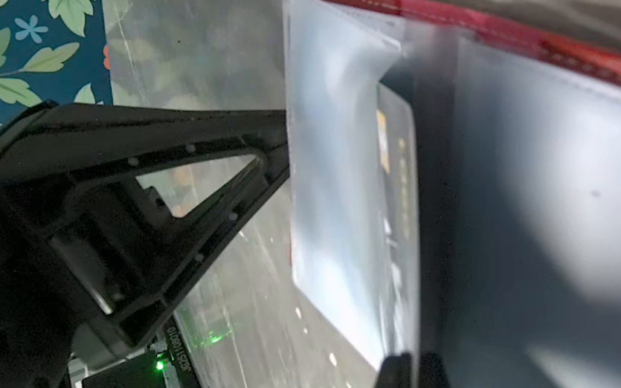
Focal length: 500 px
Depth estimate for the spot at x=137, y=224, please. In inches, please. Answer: It's 7.1 inches away.
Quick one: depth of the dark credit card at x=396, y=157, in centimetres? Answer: Maybe 10.1 centimetres.
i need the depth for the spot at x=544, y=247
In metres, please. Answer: Estimated at 0.083 metres.
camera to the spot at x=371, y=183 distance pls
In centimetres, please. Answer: That's 12.6 centimetres.
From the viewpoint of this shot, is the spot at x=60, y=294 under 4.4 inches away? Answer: nope
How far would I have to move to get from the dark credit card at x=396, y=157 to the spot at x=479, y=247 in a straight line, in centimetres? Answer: Around 2.3 centimetres.
